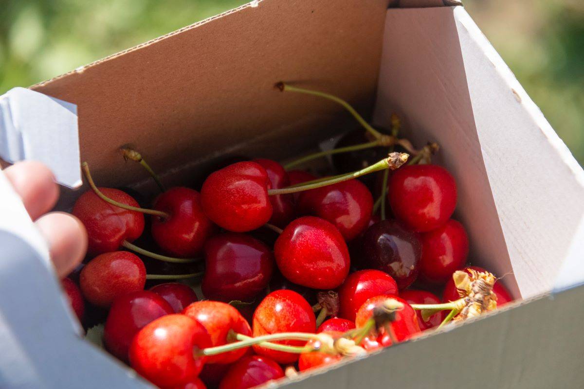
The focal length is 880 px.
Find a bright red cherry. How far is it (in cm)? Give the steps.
Pixel: (282, 321)
Edges: (271, 357), (292, 291)
Span in the image = √((292 - 271)² + (357 - 291)²) = 69 px
Physical span ≈ 2.2 cm
Distance = focal length × physical span / span in the image = 880 × 2.2 / 69 = 28.1 cm
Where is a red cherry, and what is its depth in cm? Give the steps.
Pixel: (339, 205)
Edges: (298, 198), (371, 212)
Span in the image = √((371 - 298)² + (212 - 198)²) = 74 px
Physical span ≈ 2.6 cm
Distance = focal length × physical span / span in the image = 880 × 2.6 / 74 = 30.9 cm
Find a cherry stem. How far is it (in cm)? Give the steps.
Pixel: (374, 168)
Edges: (267, 193), (409, 156)
Span in the image = √((409 - 267)² + (193 - 156)²) = 147 px
Physical span ≈ 4.8 cm
Distance = focal length × physical span / span in the image = 880 × 4.8 / 147 = 28.7 cm
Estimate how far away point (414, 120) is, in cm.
34.3
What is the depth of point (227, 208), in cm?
28.8
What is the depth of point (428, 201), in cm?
30.5
